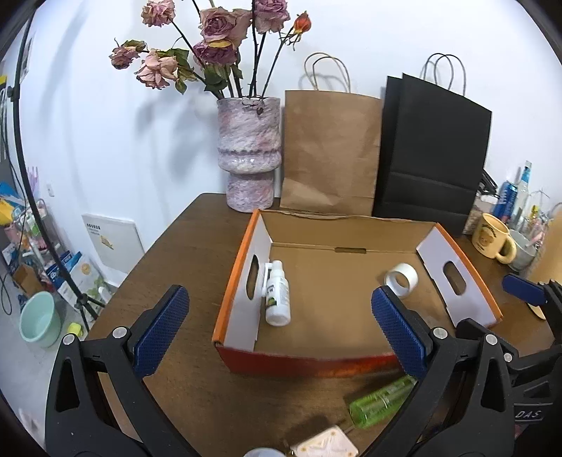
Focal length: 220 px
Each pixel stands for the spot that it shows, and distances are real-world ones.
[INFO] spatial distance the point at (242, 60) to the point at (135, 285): 492 mm.
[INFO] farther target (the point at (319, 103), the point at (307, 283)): The point at (319, 103).
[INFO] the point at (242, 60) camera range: 381 mm.
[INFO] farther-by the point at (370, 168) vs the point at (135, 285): 145 mm.
